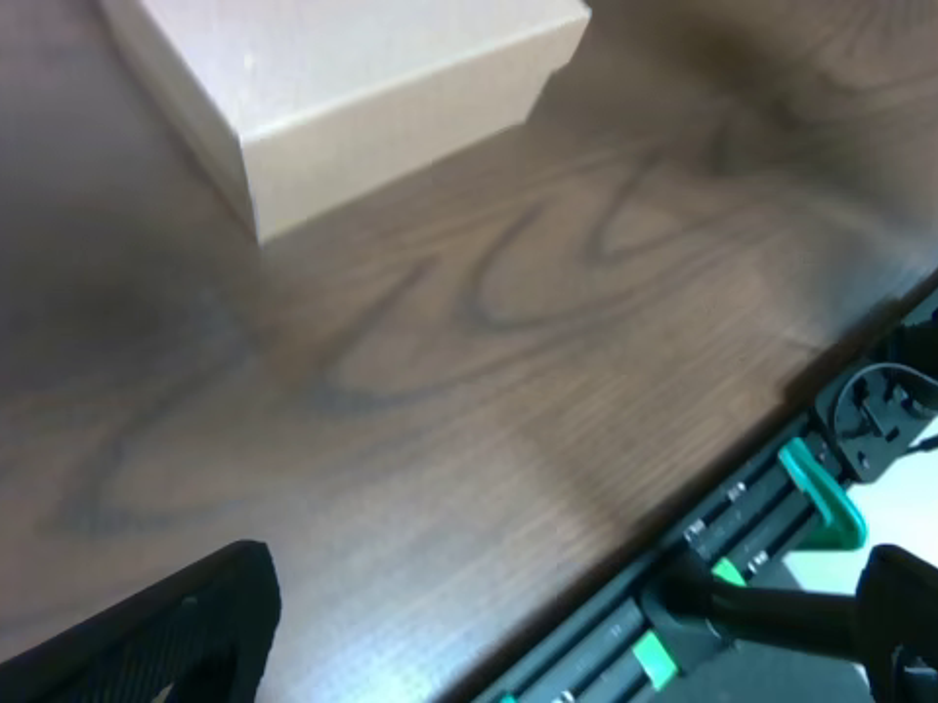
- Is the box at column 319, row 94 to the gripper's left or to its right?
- Left
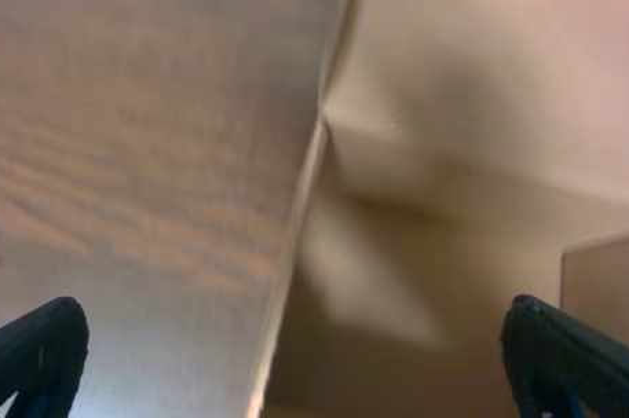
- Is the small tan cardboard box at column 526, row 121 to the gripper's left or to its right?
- Right
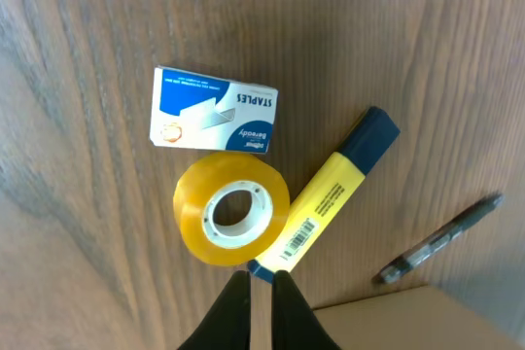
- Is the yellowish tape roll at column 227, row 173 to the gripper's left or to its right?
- Left
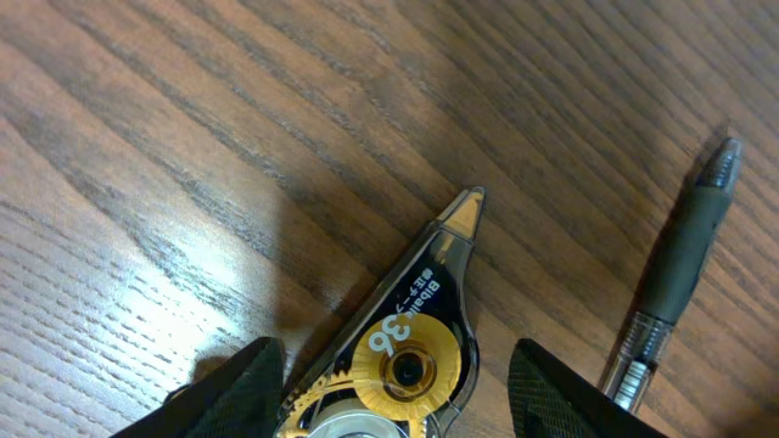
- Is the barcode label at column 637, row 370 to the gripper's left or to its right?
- Right
